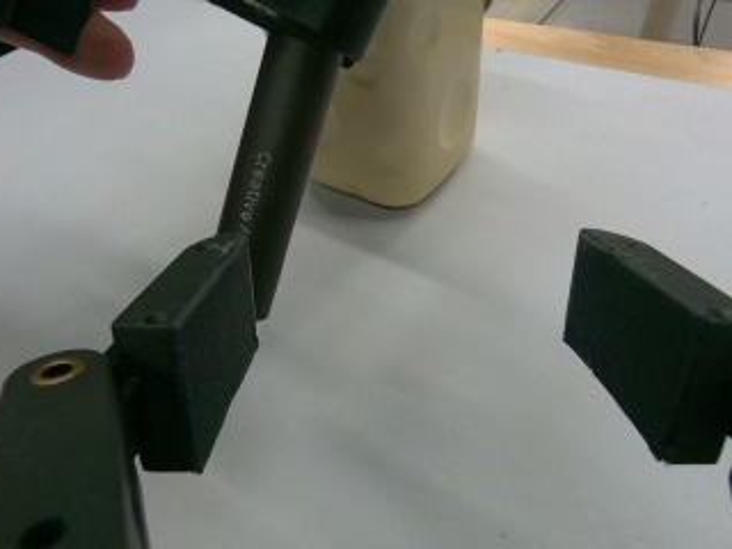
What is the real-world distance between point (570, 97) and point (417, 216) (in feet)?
0.485

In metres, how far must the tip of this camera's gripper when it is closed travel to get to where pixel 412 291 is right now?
0.110

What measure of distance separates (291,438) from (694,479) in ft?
0.445

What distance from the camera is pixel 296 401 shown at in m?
0.192

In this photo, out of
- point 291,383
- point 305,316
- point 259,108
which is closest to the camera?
point 259,108

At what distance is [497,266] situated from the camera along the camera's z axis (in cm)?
22.7

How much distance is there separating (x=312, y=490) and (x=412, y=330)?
0.243ft

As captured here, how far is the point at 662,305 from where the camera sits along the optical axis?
0.253ft

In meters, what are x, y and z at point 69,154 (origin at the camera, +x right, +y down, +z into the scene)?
(-0.195, -0.079, 0.330)

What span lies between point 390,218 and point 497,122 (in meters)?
0.107

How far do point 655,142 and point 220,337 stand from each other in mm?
280

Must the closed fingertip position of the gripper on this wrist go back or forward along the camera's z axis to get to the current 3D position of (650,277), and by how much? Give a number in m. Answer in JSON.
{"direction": "back", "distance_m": 0.032}

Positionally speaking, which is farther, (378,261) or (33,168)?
(33,168)

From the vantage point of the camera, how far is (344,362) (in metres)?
0.202

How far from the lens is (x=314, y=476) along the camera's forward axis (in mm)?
172

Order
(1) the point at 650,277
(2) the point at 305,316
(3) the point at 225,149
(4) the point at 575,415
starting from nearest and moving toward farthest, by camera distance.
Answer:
(1) the point at 650,277 < (4) the point at 575,415 < (2) the point at 305,316 < (3) the point at 225,149

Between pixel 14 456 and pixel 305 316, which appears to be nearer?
pixel 14 456

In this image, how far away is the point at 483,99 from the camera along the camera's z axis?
32.4cm

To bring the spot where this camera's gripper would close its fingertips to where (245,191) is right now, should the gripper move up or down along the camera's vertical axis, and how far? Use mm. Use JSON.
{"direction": "up", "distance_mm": 27}

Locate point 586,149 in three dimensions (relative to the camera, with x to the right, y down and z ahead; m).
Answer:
(0.125, -0.070, 0.277)

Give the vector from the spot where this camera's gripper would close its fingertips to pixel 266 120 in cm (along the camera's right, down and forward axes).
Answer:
(-3.5, -4.3, 0.7)

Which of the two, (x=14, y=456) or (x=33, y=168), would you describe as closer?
(x=14, y=456)

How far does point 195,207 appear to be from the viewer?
0.279m

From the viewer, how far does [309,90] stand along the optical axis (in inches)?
4.65

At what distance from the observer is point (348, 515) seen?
6.38 inches

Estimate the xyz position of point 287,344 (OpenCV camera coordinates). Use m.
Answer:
(-0.033, 0.029, 0.210)

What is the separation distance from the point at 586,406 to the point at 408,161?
12.8 cm
